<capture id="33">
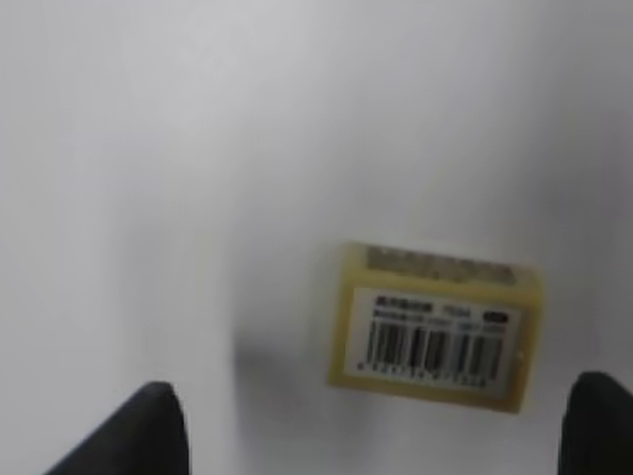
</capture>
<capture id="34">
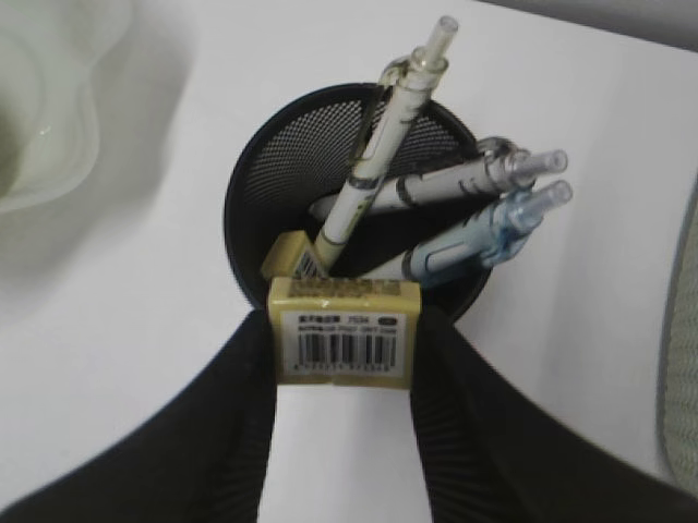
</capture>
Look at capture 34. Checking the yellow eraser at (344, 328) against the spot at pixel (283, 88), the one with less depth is the yellow eraser at (344, 328).
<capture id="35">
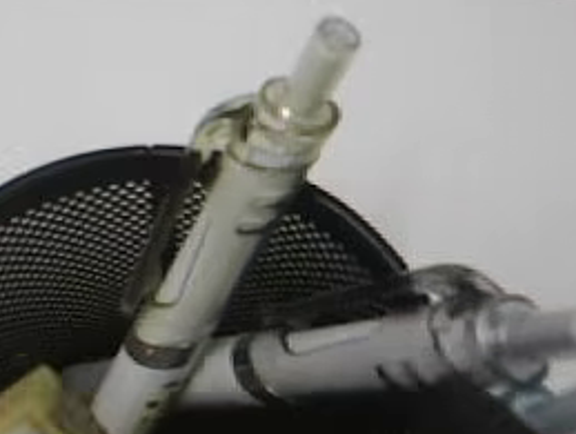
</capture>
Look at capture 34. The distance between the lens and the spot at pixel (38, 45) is 29.4cm.
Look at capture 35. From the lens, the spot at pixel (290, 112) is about 13.7cm away.
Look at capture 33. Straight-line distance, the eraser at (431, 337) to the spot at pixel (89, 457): 5.3cm.
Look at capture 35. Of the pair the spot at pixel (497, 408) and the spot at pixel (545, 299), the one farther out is the spot at pixel (545, 299).
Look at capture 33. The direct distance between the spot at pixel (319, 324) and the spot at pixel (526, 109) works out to 4.8cm.
